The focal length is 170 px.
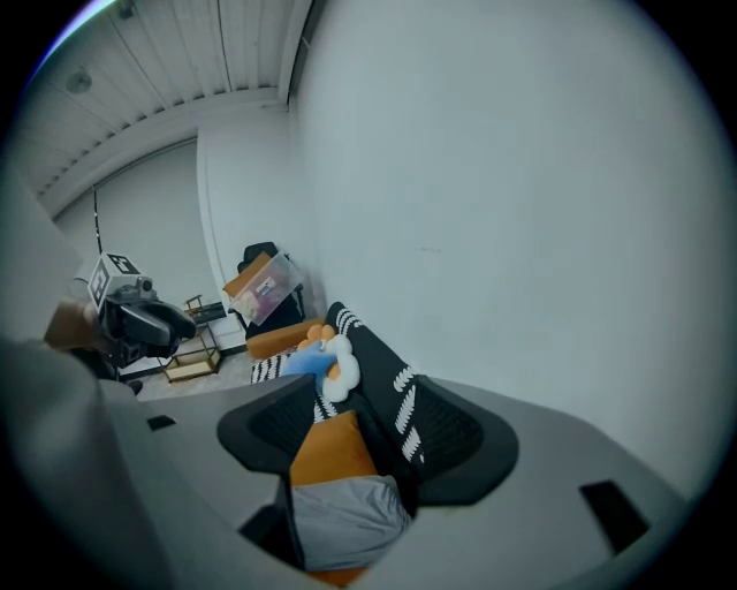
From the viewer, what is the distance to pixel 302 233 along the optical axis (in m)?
1.681

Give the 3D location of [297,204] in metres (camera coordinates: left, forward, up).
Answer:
(0.710, 1.580, 0.894)

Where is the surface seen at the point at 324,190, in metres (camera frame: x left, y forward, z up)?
(0.280, 1.001, 0.652)

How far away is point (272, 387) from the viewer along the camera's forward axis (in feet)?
0.211

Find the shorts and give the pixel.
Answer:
[347, 520]

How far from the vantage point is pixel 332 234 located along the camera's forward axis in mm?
1025

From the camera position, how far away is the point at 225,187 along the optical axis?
4.029 ft

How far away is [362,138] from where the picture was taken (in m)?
0.486

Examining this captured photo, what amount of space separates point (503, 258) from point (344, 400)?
2.589ft

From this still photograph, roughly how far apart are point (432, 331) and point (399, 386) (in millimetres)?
232

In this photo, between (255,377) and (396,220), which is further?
(255,377)

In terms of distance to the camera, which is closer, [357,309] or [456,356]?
[456,356]

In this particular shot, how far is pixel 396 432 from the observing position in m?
0.485

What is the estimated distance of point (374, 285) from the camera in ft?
2.135

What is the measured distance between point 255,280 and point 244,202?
85.8 centimetres

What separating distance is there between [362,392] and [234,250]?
5.680ft

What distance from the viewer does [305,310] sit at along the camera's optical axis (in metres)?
1.851

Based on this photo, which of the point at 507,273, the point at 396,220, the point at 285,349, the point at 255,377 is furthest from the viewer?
the point at 285,349
